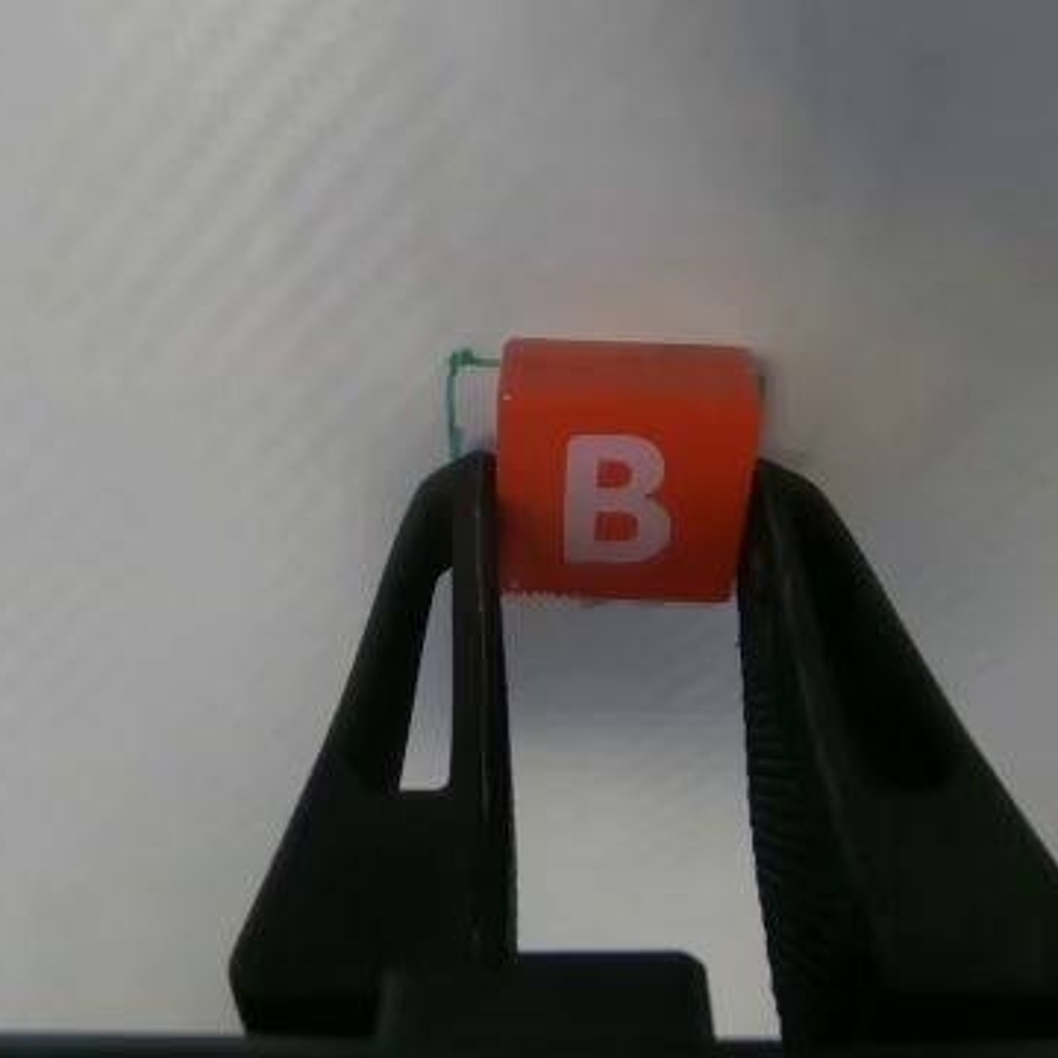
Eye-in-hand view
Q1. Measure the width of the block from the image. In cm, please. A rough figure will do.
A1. 3cm

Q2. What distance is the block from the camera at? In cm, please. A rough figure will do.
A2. 11cm

